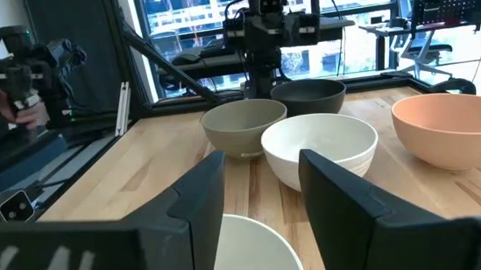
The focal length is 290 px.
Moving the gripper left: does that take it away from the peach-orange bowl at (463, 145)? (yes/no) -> yes
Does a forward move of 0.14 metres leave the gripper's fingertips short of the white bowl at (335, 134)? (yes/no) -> yes
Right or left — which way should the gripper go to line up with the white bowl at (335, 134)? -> right
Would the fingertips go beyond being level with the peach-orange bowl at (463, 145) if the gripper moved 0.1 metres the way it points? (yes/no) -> no
